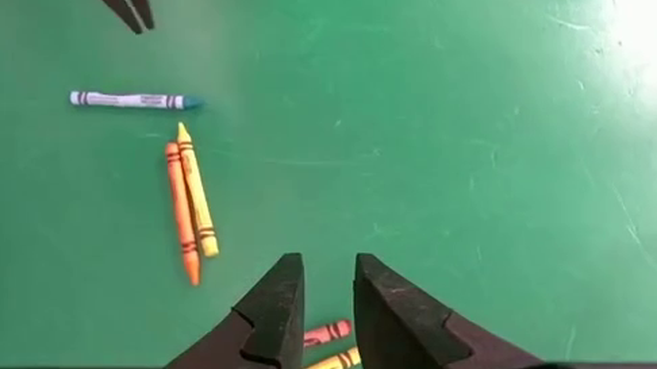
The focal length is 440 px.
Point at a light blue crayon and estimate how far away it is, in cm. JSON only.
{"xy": [133, 99], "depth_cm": 29.8}
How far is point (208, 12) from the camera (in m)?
0.33
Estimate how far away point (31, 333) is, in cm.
25.4
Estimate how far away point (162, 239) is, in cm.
27.1
